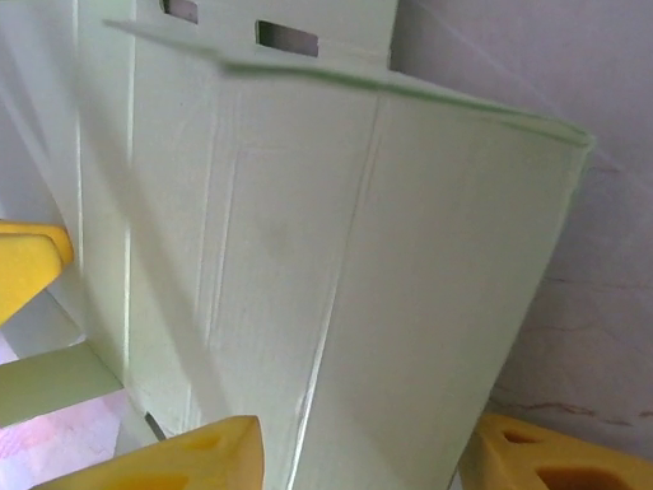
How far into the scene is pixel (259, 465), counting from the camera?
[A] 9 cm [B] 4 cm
A
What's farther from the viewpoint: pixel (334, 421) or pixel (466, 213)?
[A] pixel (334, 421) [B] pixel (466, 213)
A
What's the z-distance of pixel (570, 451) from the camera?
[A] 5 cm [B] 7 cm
B
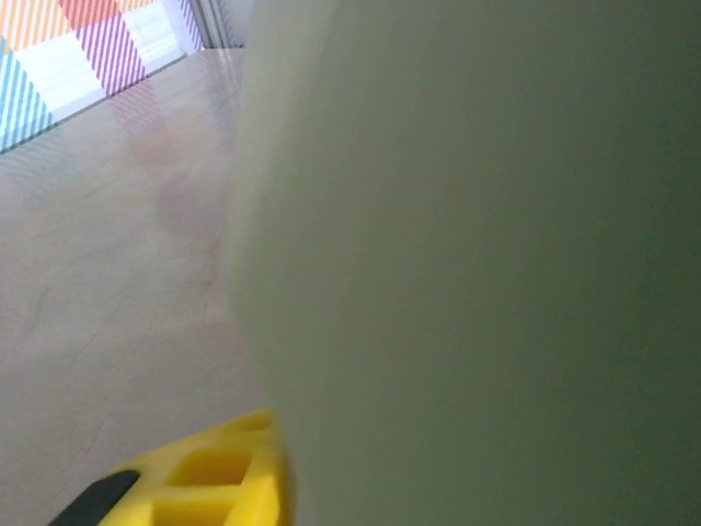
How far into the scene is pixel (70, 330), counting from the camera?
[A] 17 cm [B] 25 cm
B
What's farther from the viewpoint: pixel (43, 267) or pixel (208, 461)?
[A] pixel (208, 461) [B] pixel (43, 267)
B
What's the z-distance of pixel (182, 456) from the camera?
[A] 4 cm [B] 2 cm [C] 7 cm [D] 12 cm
C
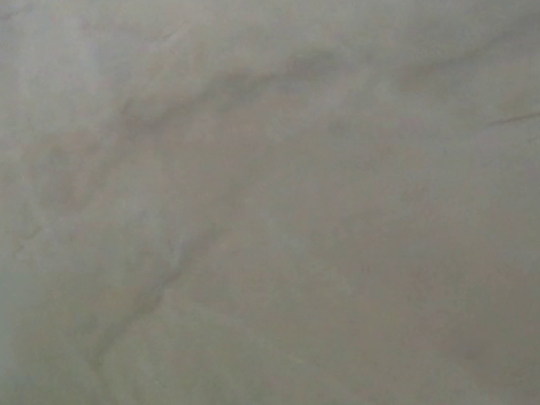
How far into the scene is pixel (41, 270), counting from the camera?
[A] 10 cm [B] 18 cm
B
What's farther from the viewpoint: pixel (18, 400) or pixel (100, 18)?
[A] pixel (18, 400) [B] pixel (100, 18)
A
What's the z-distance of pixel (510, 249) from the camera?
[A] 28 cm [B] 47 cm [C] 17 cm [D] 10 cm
D
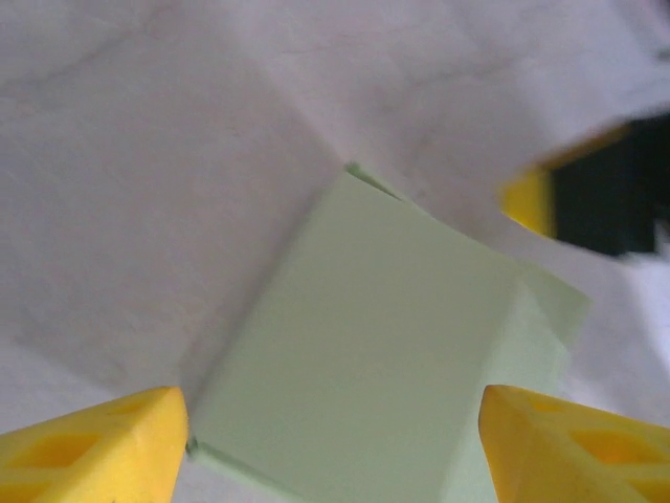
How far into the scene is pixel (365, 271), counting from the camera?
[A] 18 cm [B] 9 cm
A
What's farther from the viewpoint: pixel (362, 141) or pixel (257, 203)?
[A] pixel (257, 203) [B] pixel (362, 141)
B
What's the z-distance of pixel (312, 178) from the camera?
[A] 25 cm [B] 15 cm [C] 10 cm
A
